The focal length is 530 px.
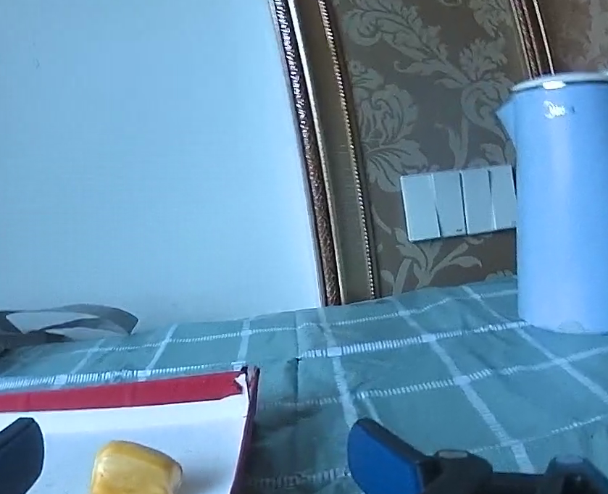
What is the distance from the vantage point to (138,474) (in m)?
0.256

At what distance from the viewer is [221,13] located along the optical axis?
2.469 ft

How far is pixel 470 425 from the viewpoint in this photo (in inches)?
12.54

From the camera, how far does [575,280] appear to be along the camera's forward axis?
449 millimetres

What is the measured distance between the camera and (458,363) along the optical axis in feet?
1.381

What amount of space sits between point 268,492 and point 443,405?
0.470 ft

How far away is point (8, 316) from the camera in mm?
615

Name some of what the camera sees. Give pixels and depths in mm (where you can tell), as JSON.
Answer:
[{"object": "blue kettle", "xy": [590, 210], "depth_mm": 438}, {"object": "box", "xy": [230, 484]}]

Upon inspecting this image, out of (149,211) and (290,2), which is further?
(149,211)

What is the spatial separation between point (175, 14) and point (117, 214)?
32.3 centimetres

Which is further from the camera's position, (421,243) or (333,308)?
(421,243)

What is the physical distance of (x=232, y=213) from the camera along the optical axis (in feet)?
2.583

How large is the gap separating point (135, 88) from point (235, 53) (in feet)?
0.523

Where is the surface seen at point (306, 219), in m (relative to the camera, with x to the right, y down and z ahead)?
(0.004, -0.040, 0.790)

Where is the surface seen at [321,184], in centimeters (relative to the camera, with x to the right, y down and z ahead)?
(2.4, -8.2, 71.0)

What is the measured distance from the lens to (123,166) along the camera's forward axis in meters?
0.774

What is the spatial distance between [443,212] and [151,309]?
1.498 feet
